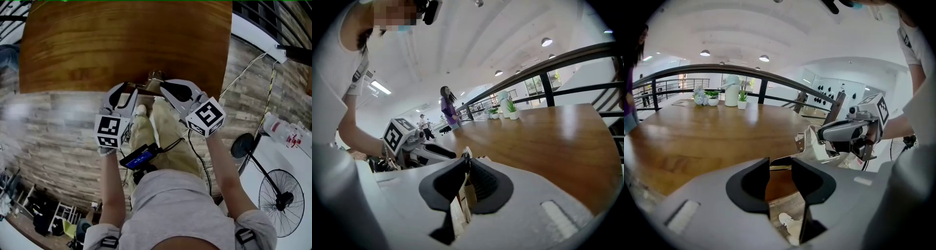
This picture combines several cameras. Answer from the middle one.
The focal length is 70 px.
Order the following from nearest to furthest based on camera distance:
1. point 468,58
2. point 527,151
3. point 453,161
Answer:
point 453,161 < point 527,151 < point 468,58

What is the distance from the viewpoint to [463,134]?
1.766 feet

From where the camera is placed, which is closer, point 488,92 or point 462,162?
point 462,162

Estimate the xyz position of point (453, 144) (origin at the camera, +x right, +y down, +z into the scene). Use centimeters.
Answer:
(-9.3, 13.2, 44.5)

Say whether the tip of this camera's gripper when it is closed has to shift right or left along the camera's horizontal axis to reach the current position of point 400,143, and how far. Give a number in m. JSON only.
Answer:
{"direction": "left", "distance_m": 0.151}

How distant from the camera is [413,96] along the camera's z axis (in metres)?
3.590

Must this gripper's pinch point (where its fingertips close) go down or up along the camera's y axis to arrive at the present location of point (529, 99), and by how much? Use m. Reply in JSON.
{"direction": "up", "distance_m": 0.257}

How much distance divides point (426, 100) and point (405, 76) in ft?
6.010

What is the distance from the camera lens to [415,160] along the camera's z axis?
5.51 inches

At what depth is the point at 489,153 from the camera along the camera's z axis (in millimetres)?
228

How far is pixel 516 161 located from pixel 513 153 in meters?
0.030

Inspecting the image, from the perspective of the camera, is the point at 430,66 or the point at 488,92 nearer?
the point at 488,92

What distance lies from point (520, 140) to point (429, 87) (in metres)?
4.777

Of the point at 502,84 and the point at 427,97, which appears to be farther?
the point at 427,97

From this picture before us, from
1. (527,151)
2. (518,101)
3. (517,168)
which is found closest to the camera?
(517,168)

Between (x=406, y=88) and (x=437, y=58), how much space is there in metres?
2.390

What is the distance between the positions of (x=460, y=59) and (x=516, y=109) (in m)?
4.333

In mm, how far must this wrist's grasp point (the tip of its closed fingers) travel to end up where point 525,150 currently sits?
173

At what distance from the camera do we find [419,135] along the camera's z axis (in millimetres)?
191

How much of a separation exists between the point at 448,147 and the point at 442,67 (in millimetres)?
4407

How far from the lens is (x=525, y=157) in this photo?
14.7cm

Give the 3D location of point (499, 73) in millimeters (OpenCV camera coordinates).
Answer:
(1830, -2917, 3653)

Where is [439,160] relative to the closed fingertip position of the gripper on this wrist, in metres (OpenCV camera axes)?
(-0.058, 0.030, 0.043)

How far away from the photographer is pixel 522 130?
0.262 metres

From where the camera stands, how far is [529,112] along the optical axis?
0.380 metres

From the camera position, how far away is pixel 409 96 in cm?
349.0

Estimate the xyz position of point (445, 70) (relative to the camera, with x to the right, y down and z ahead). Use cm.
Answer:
(-129.4, -296.1, 362.1)
